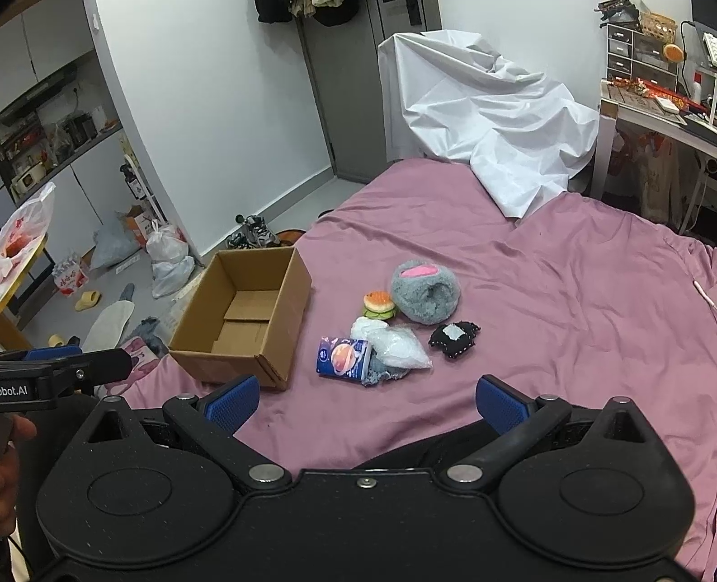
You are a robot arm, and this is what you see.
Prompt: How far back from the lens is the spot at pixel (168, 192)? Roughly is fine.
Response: About 1158 millimetres.

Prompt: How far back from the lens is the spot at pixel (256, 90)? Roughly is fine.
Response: About 1249 millimetres.

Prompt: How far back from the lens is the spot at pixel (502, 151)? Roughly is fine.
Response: About 699 millimetres.

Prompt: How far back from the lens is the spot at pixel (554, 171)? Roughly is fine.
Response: About 654 millimetres.

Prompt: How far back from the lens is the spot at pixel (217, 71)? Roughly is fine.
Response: About 1074 millimetres.

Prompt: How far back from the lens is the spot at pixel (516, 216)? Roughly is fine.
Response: About 554 millimetres.

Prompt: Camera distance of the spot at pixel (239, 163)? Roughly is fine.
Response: About 1356 millimetres.

